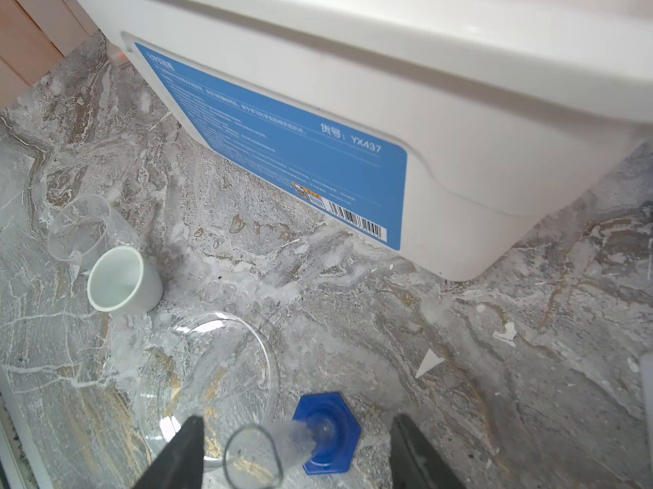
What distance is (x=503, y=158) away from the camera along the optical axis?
0.101 meters

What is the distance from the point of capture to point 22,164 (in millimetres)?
333

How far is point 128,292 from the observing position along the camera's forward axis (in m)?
0.240

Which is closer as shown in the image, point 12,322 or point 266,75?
point 266,75

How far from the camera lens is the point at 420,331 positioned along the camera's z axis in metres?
0.211

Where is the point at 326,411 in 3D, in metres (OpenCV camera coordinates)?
(-0.001, 0.094, 0.195)

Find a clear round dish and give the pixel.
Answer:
[215,364]

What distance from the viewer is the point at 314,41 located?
9.9 centimetres

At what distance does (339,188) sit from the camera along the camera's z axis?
184 mm

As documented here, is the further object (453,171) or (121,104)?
(121,104)

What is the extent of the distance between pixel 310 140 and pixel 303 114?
18 millimetres

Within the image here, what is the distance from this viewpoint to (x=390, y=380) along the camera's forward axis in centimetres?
20.2

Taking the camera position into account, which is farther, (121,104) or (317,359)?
(121,104)

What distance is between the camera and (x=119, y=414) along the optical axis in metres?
0.213

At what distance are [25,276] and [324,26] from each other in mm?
343

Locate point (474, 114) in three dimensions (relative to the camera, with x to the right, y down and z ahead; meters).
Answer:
(0.039, -0.033, 0.092)

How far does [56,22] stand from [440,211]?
61.0cm

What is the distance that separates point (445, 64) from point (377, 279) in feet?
0.548
